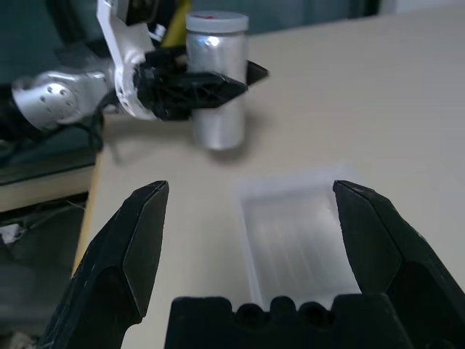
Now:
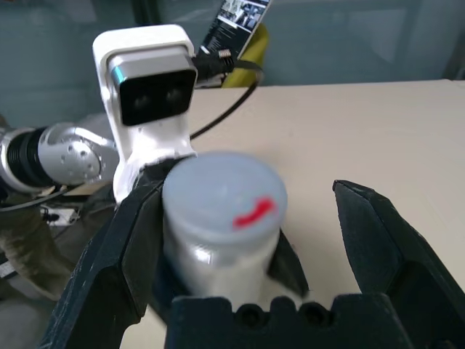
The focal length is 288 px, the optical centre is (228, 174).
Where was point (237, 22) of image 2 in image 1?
out of view
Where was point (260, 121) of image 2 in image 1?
hidden
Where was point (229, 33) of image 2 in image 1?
out of view
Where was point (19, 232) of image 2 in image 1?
out of view
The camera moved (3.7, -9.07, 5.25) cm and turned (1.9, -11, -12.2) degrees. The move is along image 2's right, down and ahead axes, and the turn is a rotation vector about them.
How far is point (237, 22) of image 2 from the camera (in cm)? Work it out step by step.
In image 1: out of view, so can't triangulate
Depth by eye ≈ 65.4 cm
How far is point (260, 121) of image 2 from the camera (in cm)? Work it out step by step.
In image 1: hidden, so can't triangulate
Depth by eye ≈ 58.3 cm
